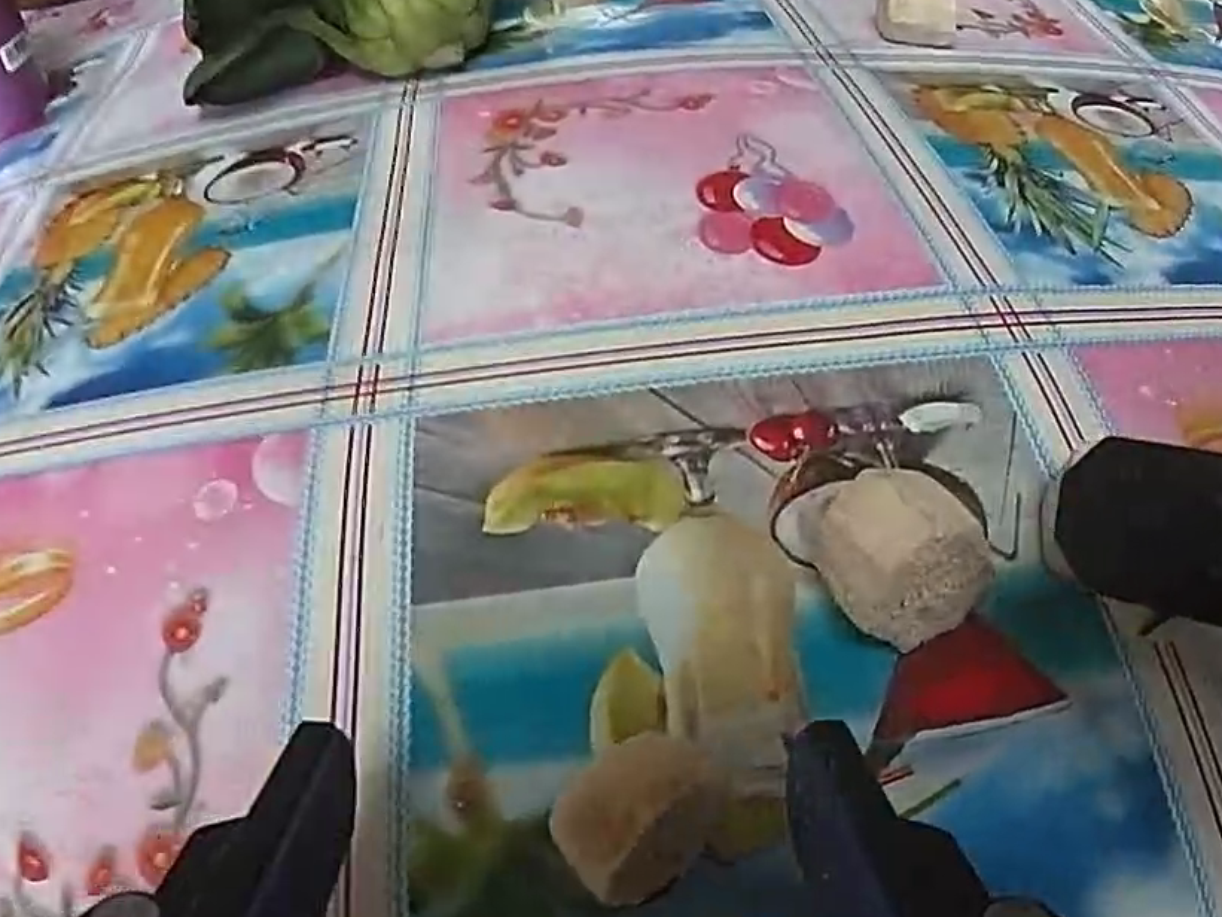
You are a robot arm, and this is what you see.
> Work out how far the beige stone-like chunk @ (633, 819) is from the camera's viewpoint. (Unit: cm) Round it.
13
